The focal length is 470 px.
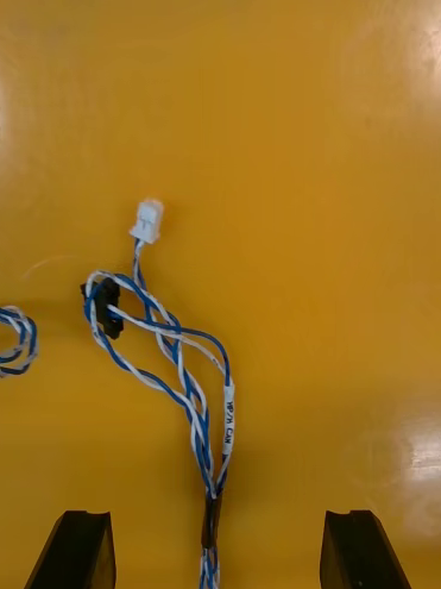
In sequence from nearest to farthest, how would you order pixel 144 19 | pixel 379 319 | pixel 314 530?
pixel 144 19, pixel 379 319, pixel 314 530

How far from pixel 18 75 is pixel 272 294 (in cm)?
7.5

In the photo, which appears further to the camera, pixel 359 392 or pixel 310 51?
pixel 359 392

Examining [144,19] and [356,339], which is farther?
[356,339]

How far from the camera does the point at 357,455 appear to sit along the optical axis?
0.432ft

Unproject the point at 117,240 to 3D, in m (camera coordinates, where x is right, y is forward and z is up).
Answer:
(-0.025, 0.111, 0.013)

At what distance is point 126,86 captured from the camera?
101mm

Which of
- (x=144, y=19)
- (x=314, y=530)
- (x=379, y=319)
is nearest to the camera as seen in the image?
(x=144, y=19)

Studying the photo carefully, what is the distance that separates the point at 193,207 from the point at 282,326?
0.122 ft

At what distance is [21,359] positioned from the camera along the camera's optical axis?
11.3 cm

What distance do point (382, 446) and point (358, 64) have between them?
9.8 centimetres

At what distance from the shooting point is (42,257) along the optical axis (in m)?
0.112

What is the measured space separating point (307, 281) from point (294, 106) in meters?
0.040

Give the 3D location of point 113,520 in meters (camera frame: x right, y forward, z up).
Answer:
(-0.031, 0.137, -0.067)

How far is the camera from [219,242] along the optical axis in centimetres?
11.2

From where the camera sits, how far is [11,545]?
139 millimetres

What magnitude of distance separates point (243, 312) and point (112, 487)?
0.211 ft

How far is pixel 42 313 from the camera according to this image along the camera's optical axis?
4.59 inches

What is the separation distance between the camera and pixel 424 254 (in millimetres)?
114

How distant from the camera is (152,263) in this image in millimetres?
113

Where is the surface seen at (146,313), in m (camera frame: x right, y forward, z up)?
(-0.018, 0.114, -0.005)

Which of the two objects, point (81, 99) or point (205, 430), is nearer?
point (81, 99)

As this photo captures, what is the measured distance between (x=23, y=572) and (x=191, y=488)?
0.062 m
